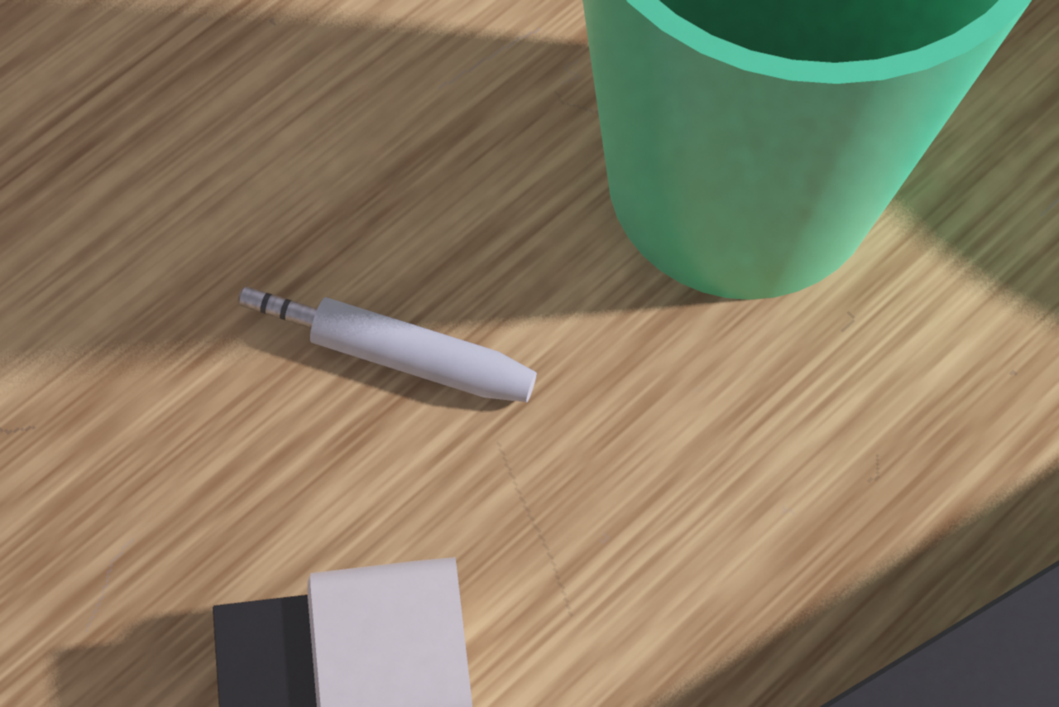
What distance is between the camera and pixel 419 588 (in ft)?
0.961

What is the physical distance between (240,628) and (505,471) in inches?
2.06

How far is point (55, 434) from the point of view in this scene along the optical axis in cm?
32.1

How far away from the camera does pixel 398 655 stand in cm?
28.9

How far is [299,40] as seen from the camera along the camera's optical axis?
350 mm

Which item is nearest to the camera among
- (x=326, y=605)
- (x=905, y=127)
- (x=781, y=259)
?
(x=905, y=127)

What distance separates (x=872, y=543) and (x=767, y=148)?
0.079 meters

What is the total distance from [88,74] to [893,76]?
0.528 feet

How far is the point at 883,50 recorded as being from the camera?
322mm

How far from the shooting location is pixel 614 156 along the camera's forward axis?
310 mm

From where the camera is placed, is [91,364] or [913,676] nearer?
[913,676]

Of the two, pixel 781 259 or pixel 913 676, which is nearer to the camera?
pixel 913 676

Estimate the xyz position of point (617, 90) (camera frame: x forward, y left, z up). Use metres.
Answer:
(0.281, -0.013, 0.038)

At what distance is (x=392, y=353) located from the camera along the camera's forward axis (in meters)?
0.320

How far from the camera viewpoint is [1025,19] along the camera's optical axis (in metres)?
0.354

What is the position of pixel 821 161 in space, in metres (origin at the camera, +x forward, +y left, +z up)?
(0.272, -0.041, 0.027)

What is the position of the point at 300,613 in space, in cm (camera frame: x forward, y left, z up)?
(29.4, 3.4, -3.9)

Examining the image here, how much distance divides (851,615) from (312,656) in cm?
8.6

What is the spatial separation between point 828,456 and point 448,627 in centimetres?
7.2

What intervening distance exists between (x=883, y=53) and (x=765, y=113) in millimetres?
73

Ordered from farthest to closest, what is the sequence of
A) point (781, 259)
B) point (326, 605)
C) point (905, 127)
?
point (781, 259) → point (326, 605) → point (905, 127)

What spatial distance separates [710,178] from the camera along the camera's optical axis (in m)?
0.284

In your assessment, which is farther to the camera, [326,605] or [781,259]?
[781,259]
